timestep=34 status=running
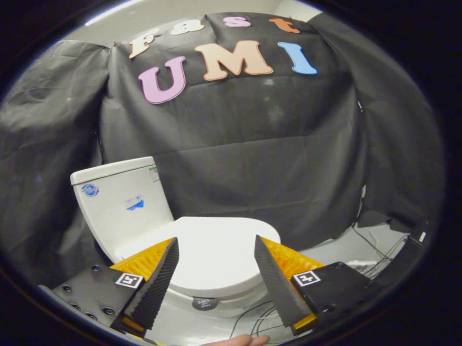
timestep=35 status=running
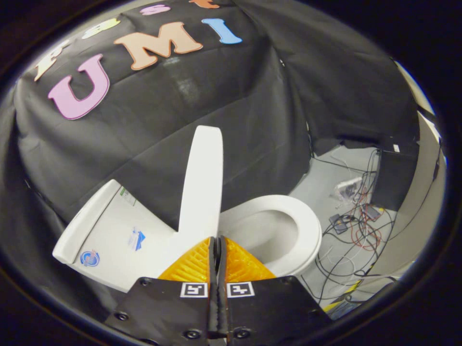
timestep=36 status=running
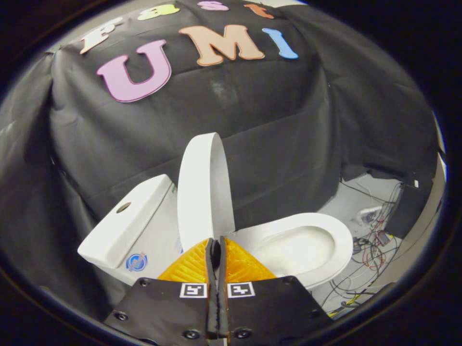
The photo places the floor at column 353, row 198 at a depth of 33.2 in.
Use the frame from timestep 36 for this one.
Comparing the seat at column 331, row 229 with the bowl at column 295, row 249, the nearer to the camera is the seat.
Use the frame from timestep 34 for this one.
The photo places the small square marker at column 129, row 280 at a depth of 2.1 in.
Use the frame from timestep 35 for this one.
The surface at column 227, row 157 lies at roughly 30.3 in from the camera.
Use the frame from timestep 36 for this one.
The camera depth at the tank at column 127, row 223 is 8.8 in.
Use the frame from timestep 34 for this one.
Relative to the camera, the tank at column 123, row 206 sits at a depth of 16.8 in.
